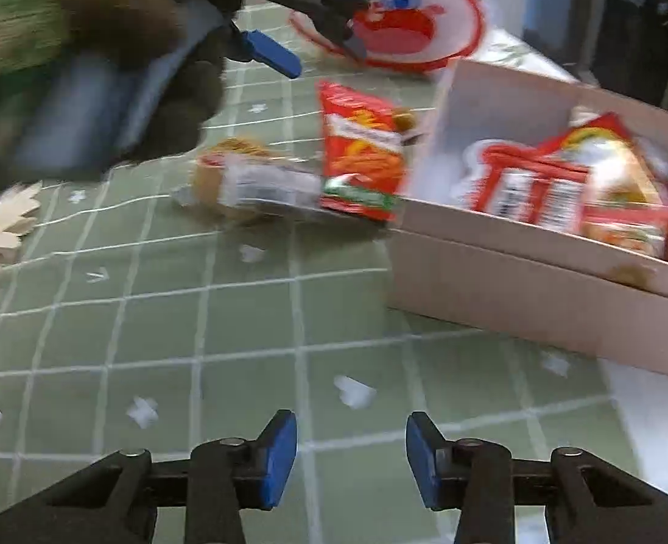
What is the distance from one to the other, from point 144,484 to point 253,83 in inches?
17.19

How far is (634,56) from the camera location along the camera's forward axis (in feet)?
5.213

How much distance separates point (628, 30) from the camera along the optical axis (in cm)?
156.4

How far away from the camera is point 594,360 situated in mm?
199

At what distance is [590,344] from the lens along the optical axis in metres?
0.195

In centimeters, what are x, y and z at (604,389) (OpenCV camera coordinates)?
(13.2, 5.5, 18.8)

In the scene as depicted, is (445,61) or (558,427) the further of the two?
(445,61)

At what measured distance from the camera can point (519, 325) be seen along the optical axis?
0.205 meters

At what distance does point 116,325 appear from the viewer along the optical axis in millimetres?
229

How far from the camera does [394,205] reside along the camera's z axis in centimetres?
27.5

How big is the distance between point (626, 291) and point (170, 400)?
0.212 meters

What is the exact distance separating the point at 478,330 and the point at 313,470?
0.105m

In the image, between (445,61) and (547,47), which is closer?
(445,61)

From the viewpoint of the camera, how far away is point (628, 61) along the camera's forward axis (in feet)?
5.360

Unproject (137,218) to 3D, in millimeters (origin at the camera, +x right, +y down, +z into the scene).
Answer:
(-136, -39, 294)

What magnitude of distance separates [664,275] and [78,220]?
1.192 feet

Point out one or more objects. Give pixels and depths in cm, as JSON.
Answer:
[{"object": "pink box", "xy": [526, 280], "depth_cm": 18.6}, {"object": "yellow bun packet", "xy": [246, 183], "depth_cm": 24.2}]

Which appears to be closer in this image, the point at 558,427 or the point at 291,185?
the point at 558,427
